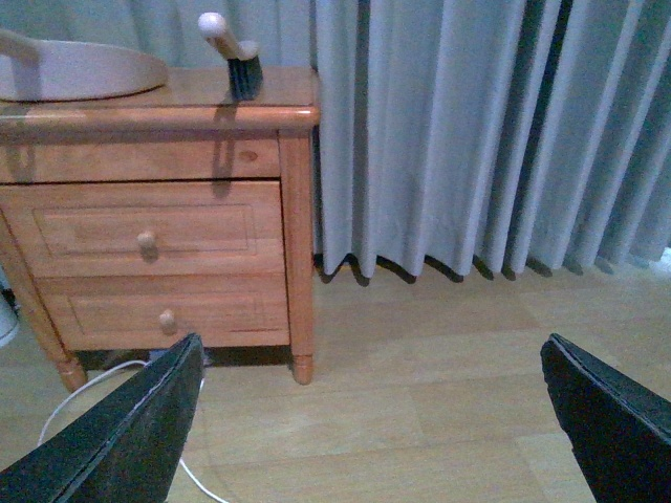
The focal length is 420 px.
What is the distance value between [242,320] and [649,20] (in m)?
0.923

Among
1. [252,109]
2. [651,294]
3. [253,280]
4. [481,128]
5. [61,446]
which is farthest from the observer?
[651,294]

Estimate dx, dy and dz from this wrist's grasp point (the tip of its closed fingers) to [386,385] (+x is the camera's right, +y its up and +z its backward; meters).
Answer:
(0.091, -0.229, -0.717)

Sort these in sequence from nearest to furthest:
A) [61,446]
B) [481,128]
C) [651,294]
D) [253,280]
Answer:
[61,446], [253,280], [481,128], [651,294]

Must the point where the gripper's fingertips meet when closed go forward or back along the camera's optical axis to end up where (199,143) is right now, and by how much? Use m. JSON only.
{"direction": "forward", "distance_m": 0.441}

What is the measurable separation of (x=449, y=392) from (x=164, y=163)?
0.648m

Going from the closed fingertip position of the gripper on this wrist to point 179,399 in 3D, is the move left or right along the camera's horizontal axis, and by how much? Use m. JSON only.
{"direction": "left", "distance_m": 0.041}

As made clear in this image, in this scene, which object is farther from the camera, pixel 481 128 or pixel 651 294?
pixel 651 294

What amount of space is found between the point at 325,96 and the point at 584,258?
2.315 ft

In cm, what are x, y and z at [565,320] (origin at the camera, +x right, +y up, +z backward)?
(53.9, -14.9, -97.3)

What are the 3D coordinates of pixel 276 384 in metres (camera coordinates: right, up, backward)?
(-0.114, -0.245, -0.802)

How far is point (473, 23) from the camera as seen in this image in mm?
778

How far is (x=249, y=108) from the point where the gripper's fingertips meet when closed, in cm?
46.9

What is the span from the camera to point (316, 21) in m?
0.767

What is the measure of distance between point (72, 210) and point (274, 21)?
1.567ft

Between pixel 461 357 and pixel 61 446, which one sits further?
pixel 461 357

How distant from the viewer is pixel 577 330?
945 millimetres

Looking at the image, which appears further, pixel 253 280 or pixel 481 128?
pixel 481 128

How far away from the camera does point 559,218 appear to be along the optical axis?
0.921m

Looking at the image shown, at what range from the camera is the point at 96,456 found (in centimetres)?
6.4

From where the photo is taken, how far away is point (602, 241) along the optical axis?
101.1cm

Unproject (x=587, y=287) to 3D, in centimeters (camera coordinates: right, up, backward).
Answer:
(64.4, -7.9, -105.9)

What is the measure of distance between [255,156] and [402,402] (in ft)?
1.710

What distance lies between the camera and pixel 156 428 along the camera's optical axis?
79 millimetres

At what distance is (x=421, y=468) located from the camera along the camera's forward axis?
0.670 meters

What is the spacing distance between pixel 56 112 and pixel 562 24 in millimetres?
859

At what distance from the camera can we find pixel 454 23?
762 mm
